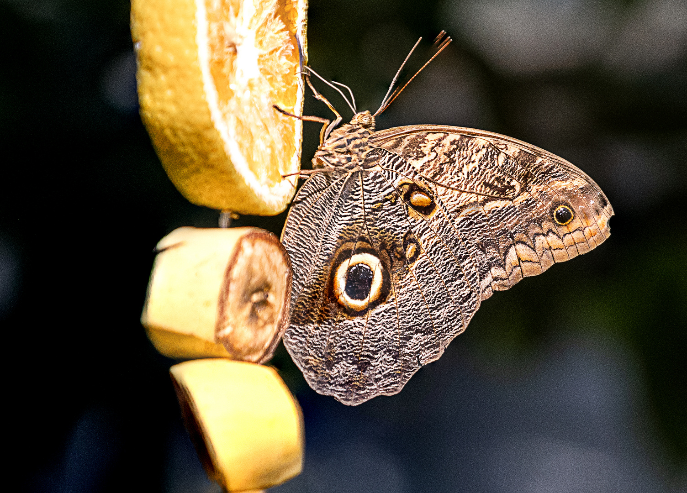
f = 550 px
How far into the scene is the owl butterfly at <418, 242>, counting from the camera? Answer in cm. 14.8 cm
